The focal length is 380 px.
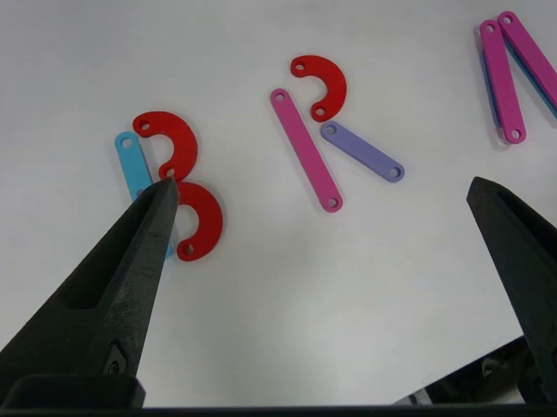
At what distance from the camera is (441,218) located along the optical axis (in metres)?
0.34

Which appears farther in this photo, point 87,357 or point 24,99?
point 24,99

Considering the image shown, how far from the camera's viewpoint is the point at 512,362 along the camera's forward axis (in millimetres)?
316

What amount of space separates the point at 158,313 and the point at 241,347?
3.01 inches

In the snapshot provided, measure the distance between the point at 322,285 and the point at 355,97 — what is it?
0.18 metres

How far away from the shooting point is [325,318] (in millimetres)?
320

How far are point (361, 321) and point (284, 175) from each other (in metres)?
0.15

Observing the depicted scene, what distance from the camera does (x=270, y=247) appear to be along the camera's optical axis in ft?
1.09

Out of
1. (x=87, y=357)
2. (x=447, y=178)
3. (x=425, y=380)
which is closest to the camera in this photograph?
(x=87, y=357)

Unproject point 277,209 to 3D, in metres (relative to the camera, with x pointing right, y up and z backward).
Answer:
(0.000, -0.001, -0.339)

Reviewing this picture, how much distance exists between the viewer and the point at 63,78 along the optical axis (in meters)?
0.36

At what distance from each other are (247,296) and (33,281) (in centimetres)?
18.4

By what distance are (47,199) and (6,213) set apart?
0.04m

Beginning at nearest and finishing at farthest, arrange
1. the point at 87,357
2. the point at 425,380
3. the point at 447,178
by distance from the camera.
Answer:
1. the point at 87,357
2. the point at 425,380
3. the point at 447,178

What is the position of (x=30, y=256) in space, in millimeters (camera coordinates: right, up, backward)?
(-215, -42, -334)

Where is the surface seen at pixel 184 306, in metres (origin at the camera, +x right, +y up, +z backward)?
(-0.080, -0.083, -0.324)

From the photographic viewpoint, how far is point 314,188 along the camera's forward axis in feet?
1.11

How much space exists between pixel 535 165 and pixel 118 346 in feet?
1.28

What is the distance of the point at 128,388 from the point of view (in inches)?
2.45

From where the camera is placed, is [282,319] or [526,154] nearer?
[282,319]

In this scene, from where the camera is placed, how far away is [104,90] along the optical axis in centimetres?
36.2

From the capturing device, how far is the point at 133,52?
36.9 centimetres

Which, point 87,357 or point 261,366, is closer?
point 87,357
